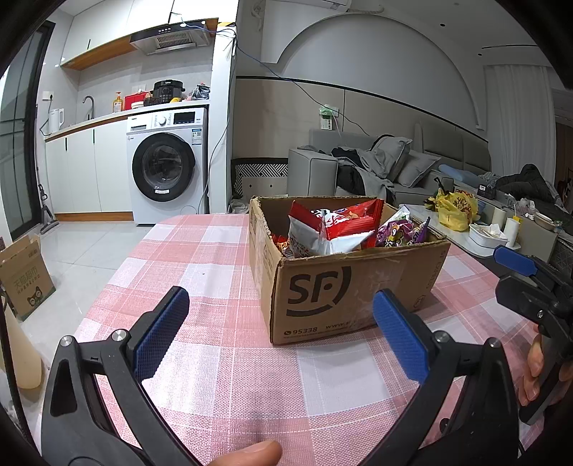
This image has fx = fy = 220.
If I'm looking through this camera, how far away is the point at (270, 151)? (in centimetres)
~231.4 centimetres

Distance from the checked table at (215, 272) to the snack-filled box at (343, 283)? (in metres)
~0.238 metres

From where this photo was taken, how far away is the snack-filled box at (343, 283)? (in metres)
~0.212 metres

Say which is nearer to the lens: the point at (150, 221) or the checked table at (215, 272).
The checked table at (215, 272)

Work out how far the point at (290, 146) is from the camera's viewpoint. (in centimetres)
~230.4 centimetres

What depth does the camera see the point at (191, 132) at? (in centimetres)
~163.3 centimetres

